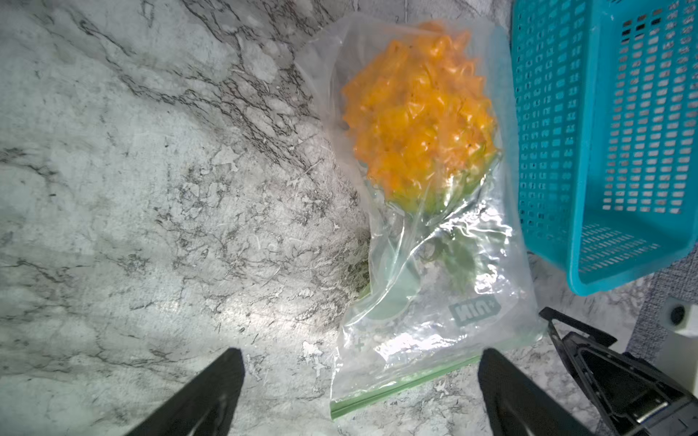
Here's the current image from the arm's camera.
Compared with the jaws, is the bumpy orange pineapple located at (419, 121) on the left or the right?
Right, judging by the image.
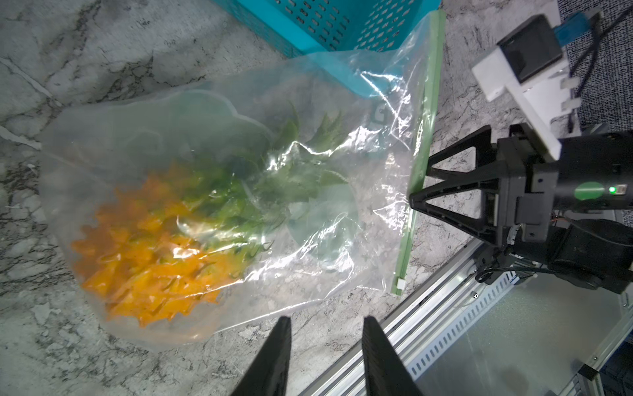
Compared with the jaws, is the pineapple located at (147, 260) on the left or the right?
Left, judging by the image.
